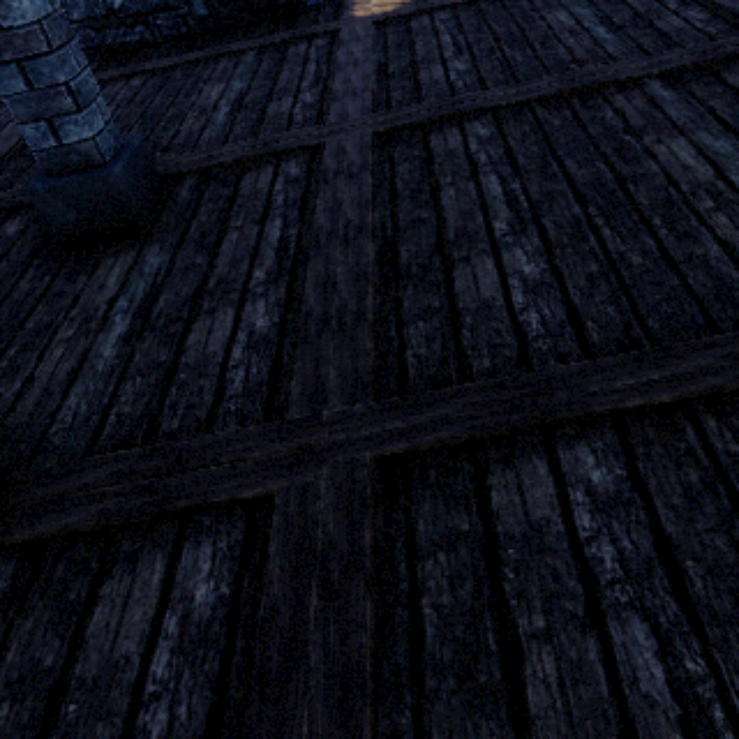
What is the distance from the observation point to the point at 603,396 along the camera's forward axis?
7.73ft

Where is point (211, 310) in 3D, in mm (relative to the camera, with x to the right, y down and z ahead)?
(-706, -283, 3464)

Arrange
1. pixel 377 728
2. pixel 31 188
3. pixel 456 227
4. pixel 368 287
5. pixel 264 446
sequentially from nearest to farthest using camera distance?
pixel 377 728
pixel 264 446
pixel 368 287
pixel 456 227
pixel 31 188

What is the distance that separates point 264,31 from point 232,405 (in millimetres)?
6225

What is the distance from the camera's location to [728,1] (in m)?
5.18

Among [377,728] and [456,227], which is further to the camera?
[456,227]

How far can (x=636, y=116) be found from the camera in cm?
404

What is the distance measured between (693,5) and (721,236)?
3497mm

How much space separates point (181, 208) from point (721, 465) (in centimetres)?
345

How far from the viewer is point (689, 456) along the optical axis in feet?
6.96

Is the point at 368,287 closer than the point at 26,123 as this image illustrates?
Yes

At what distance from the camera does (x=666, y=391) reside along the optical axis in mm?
2300

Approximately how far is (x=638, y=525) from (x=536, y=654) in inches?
18.3

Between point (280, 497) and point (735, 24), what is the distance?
15.6 feet

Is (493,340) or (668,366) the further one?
(493,340)

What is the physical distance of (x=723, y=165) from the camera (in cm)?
338

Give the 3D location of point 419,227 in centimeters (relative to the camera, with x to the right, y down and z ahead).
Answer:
(26, -71, 362)

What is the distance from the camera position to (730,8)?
16.5 feet

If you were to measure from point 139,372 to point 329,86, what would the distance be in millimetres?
3475

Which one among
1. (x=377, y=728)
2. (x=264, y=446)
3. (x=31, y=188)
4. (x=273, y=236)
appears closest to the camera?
(x=377, y=728)

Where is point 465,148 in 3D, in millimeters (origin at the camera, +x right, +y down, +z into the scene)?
(577, -1312, 4252)

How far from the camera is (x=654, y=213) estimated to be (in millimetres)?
3196

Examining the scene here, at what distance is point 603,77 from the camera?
4536 millimetres
